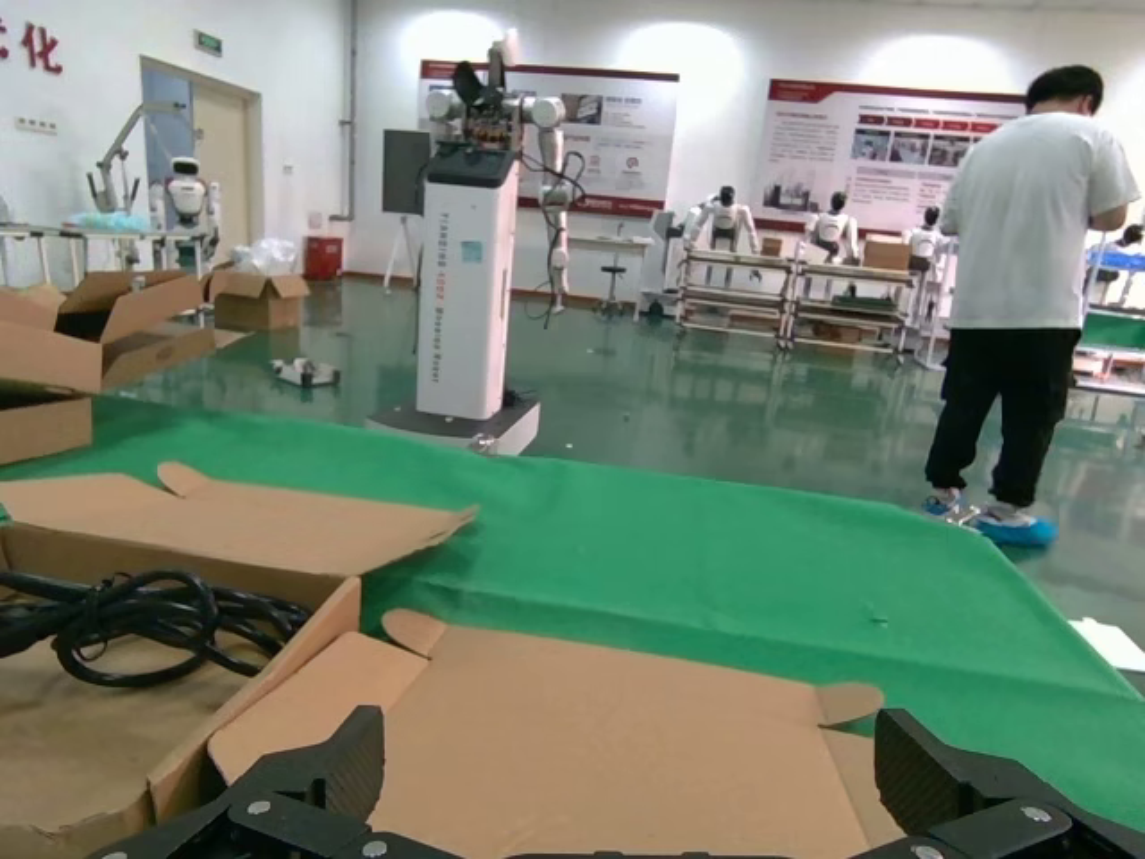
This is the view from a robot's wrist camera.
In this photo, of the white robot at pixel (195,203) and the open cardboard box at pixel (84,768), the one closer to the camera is the open cardboard box.
